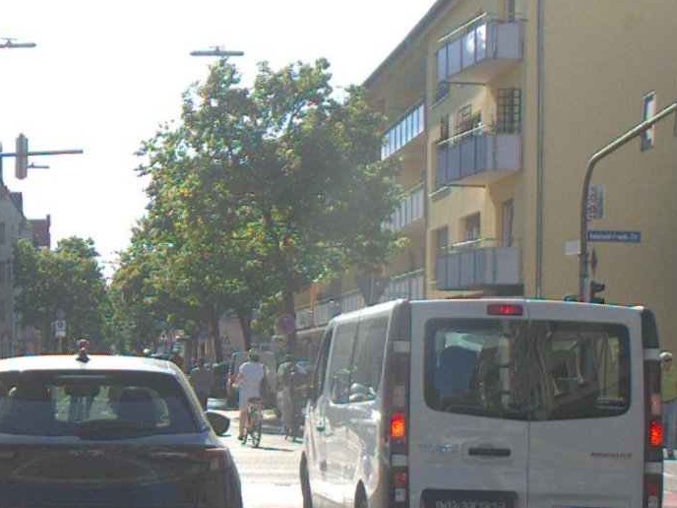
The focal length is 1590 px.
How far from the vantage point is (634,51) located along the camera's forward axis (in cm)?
4222

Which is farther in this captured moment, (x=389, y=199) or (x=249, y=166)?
(x=389, y=199)

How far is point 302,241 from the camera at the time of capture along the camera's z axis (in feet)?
169

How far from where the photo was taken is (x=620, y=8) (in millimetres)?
42223

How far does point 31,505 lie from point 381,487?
10.7 ft

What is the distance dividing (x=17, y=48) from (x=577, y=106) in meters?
14.3

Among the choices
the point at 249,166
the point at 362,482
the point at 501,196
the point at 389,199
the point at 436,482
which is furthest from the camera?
the point at 389,199

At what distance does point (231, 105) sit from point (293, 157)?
2534 mm

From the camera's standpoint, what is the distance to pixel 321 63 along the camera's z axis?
52.2m

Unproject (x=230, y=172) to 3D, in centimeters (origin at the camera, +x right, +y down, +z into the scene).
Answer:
(-325, -234, 4804)

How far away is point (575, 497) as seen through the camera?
10.3 metres

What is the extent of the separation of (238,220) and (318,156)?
5558 millimetres

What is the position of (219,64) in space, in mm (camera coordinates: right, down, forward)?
(-3742, -5688, 50514)

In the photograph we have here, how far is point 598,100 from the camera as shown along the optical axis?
42022 mm

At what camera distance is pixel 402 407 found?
10329mm

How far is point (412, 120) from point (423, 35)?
332 centimetres

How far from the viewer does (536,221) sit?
41.6m

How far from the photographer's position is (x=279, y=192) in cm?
4662

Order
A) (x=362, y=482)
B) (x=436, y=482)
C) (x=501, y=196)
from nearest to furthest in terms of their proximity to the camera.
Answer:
(x=436, y=482) < (x=362, y=482) < (x=501, y=196)

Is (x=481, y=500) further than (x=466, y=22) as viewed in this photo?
No

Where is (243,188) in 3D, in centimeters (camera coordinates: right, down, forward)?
(-280, -183, 4706)

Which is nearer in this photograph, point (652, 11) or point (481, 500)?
point (481, 500)

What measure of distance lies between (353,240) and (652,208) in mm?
10924
